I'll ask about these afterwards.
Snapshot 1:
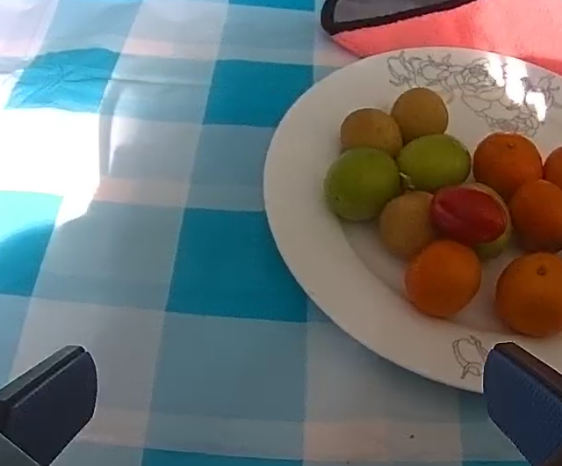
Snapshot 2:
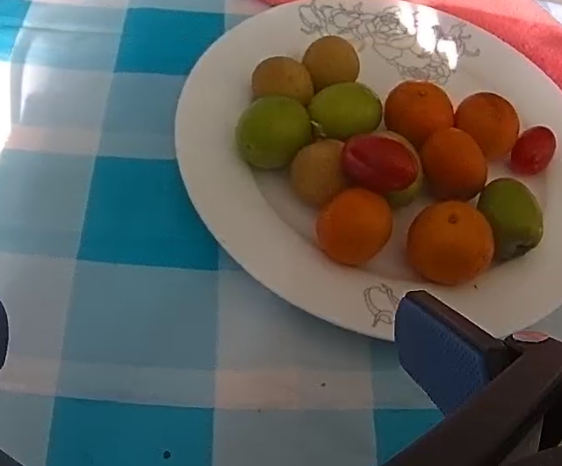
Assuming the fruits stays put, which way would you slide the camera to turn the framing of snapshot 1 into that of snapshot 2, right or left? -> right
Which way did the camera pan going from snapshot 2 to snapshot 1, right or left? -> left
